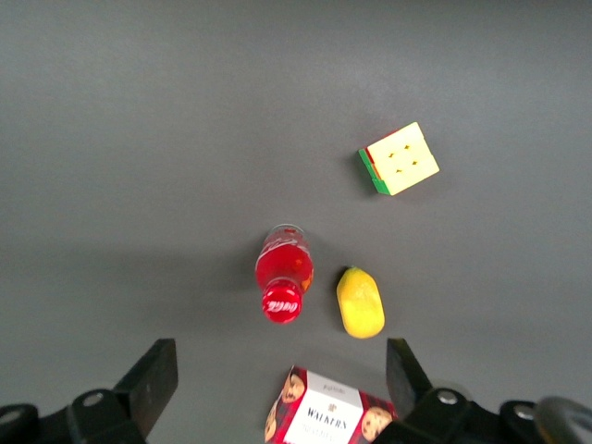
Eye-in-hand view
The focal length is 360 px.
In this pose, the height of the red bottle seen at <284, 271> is 18cm.
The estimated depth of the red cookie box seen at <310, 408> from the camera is 42cm.
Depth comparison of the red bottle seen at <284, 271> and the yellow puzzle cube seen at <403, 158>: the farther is the yellow puzzle cube.
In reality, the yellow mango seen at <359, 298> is 5cm wide.
